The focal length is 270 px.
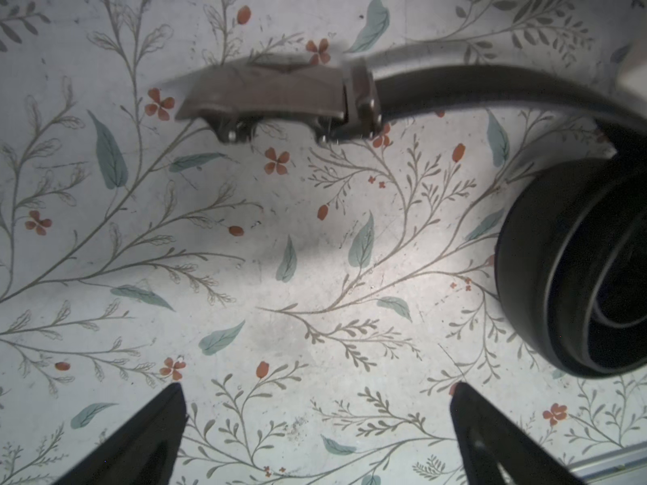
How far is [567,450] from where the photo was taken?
21.6 cm

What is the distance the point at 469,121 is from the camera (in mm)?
153

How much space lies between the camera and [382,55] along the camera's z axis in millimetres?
141

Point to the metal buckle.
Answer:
(278, 94)

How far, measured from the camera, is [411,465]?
0.202 m

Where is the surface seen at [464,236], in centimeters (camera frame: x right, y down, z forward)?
(8.5, -0.3, 16.8)

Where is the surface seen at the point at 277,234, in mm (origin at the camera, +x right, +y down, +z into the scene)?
(-26, -4, 154)

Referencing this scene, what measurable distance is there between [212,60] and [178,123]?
0.034 meters

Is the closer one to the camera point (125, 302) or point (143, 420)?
point (143, 420)

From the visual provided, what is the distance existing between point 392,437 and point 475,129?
19.6 centimetres

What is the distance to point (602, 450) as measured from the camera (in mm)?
220

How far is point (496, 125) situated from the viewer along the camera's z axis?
0.509 feet

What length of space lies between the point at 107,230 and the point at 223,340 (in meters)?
0.086

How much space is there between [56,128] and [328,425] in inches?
8.80

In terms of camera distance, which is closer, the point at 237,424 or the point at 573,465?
the point at 237,424

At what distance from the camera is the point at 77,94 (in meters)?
0.129

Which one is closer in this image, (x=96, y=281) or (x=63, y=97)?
(x=63, y=97)

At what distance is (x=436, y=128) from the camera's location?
15.2 cm
